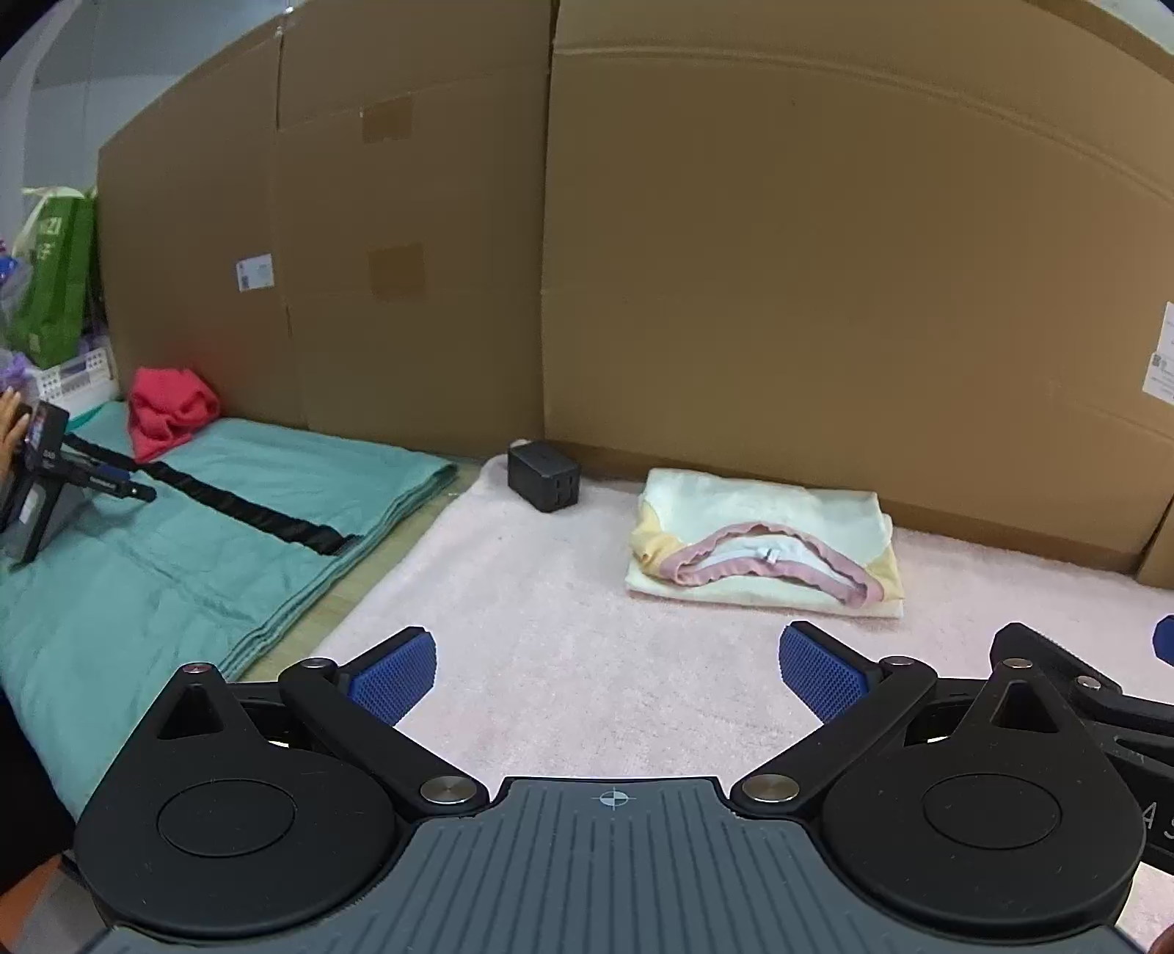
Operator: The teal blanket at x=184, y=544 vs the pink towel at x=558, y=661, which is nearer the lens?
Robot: the pink towel
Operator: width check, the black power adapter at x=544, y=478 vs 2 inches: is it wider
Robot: yes
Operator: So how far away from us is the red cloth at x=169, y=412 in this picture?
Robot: around 59.2 centimetres
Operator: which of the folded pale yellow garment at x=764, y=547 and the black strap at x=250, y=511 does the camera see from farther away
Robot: the black strap
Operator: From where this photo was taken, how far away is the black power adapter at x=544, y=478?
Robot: around 45.5 centimetres
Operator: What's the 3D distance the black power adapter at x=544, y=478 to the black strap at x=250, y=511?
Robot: around 29.0 centimetres
